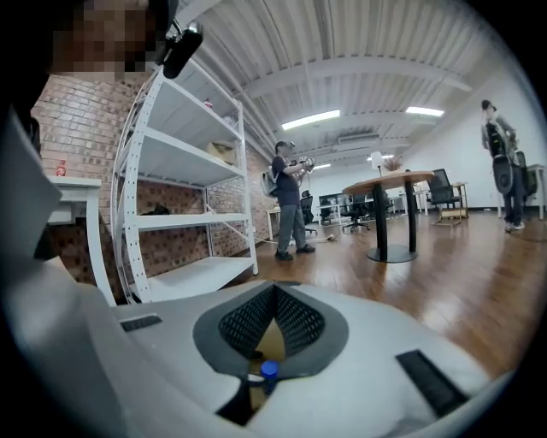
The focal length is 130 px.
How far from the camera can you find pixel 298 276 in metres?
1.06

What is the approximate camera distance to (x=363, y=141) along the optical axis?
326.7cm

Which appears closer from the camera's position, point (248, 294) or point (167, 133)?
point (248, 294)

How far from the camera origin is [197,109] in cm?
71.5

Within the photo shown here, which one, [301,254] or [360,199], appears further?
[360,199]

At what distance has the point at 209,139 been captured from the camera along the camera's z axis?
1.15m

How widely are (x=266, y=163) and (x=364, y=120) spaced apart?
3.00 meters

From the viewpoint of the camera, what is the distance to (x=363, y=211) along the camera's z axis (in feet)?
8.52

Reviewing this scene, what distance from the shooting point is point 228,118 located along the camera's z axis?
112.2cm

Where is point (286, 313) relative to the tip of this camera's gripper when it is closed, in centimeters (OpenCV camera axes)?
(1.8, 2.1, -2.2)

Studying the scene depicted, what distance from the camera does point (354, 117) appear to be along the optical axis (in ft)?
8.29

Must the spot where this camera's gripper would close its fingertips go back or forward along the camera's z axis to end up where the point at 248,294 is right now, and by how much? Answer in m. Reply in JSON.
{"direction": "back", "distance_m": 0.024}

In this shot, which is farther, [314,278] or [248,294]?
[314,278]

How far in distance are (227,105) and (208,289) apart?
1755mm

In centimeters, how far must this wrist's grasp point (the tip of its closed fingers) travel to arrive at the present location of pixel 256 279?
113.3

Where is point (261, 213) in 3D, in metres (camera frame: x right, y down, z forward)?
(-0.249, -0.069, 2.992)

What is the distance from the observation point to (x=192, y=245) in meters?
1.23

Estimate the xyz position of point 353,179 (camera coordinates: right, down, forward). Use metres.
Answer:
(3.390, -1.561, 4.807)

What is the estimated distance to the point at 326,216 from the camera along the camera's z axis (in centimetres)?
476.7

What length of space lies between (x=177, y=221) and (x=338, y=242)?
216.1 centimetres

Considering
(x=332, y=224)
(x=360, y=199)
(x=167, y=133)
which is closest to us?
(x=167, y=133)

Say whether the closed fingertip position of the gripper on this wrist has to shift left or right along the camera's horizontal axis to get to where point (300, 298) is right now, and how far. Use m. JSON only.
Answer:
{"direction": "right", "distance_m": 0.025}

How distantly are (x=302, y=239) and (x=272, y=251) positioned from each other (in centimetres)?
57.6

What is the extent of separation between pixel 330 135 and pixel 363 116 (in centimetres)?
116.3

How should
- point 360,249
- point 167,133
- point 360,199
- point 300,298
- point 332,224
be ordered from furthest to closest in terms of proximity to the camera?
point 332,224
point 360,199
point 360,249
point 167,133
point 300,298

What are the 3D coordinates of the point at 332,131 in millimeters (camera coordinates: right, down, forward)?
(1786, -2523, 3227)

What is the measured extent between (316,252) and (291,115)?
10.247 feet
